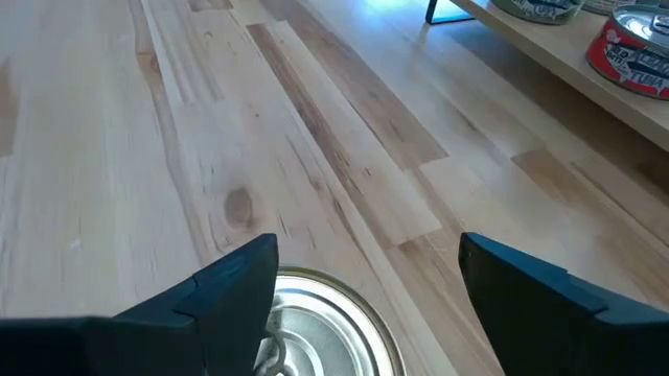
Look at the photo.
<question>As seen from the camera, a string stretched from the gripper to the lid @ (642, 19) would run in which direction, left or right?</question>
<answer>Right</answer>
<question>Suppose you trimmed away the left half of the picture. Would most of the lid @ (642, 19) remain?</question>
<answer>Yes</answer>
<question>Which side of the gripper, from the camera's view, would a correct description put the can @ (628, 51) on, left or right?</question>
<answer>Right</answer>
